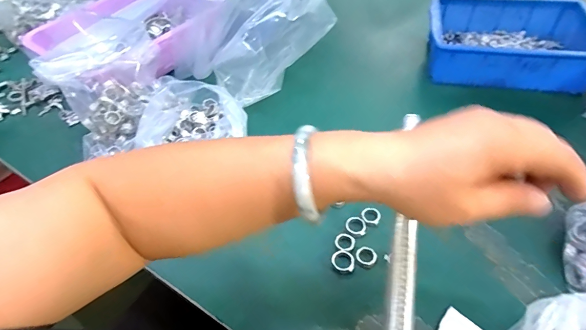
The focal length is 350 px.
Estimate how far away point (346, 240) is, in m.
0.382
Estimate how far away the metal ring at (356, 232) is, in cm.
39.6
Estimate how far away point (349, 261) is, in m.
0.369
